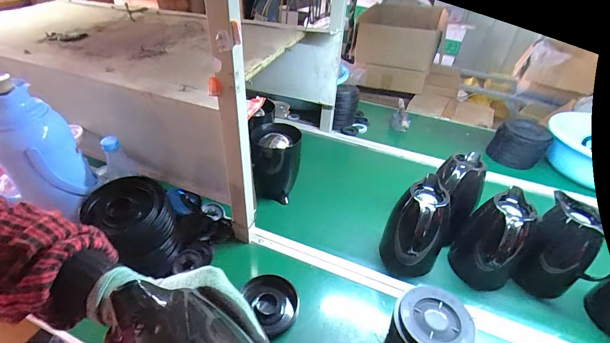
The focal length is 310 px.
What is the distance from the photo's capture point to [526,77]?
7.228 feet

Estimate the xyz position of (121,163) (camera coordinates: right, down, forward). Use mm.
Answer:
(-429, -19, 728)

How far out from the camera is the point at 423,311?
0.49 meters

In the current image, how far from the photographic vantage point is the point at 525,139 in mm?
988

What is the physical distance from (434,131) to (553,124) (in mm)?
379

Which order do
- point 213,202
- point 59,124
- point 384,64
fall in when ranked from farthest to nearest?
point 384,64 → point 213,202 → point 59,124

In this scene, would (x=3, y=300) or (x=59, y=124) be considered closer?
(x=3, y=300)

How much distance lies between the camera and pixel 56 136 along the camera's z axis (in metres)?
0.61

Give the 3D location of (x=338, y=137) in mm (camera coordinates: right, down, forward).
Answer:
(121, -121, 1123)

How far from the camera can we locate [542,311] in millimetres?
653

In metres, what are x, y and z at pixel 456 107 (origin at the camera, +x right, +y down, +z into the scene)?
(0.747, -0.316, 1.540)

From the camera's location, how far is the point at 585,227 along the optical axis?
60.2 centimetres

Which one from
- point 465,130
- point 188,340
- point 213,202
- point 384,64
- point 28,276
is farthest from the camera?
point 384,64

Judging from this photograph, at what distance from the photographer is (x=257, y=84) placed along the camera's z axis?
1.12 meters

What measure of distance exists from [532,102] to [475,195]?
5.832 ft

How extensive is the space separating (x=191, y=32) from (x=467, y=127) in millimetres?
1019

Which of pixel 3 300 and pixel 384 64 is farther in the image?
pixel 384 64

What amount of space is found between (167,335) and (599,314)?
32.94 inches

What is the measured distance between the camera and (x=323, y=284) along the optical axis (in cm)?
67.8

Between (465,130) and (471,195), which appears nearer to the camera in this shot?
(471,195)

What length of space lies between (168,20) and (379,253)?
3.241 feet

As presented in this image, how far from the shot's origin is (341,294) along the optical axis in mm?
661

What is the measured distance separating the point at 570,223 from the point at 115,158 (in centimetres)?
97.4
